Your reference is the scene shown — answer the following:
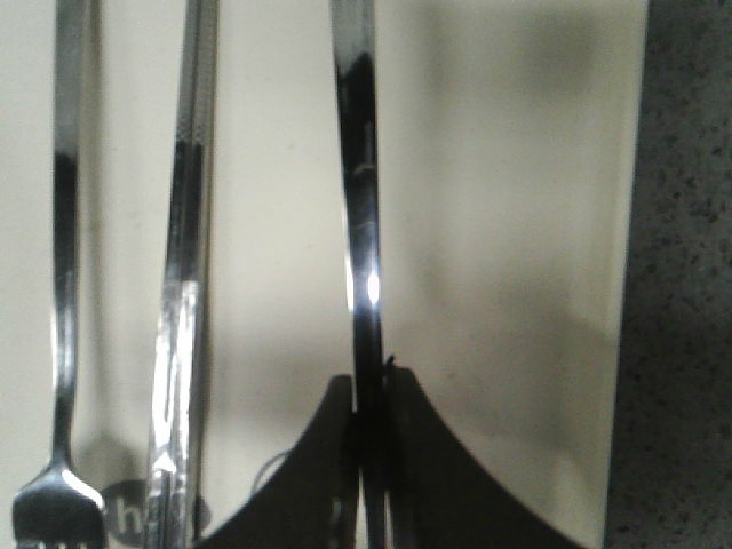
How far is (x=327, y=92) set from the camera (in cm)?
14.7

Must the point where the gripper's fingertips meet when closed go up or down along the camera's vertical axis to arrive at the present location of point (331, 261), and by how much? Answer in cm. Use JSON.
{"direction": "up", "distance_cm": 3.2}

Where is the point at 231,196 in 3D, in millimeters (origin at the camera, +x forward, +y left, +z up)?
(149, 35, 17)

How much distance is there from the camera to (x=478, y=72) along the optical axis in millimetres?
144

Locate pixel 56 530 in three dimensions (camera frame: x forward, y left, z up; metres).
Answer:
(0.145, 0.078, -0.069)

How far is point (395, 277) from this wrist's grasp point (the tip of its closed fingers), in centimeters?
4.2

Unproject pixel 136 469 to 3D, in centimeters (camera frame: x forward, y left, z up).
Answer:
(15.3, 6.1, -5.6)

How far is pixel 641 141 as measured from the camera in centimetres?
14.3

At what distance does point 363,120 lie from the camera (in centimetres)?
11.2

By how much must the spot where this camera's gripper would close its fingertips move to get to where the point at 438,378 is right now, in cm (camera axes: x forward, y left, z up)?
(3.0, -1.7, 0.2)

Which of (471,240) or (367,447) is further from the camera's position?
(471,240)

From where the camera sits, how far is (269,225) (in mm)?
149

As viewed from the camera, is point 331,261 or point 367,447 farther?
point 331,261

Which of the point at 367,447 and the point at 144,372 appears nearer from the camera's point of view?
the point at 367,447

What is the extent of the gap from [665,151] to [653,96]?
14mm

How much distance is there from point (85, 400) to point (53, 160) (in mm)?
65

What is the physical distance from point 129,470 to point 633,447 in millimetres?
132

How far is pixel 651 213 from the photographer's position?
0.14m

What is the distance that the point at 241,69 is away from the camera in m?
0.15

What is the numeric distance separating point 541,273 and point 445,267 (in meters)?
0.02

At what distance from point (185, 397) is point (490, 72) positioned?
116mm

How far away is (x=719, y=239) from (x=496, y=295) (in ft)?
0.19

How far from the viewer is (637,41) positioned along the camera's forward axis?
142 mm

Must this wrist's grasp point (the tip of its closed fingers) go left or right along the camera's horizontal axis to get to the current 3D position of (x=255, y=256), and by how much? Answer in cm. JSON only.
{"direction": "left", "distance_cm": 3.1}

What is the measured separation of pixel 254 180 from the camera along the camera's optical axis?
149mm
